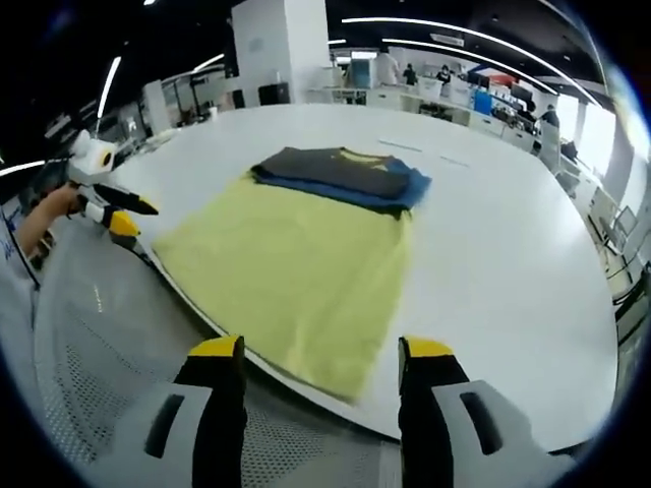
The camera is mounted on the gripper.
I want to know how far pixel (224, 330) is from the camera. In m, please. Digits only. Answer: 0.189
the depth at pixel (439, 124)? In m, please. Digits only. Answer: 0.732
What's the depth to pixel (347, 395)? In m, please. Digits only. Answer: 0.139
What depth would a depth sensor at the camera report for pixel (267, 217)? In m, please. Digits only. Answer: 0.311
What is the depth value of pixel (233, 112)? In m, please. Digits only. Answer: 1.272
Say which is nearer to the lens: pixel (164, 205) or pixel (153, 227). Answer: pixel (153, 227)
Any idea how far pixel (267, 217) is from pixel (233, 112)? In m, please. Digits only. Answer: 1.456
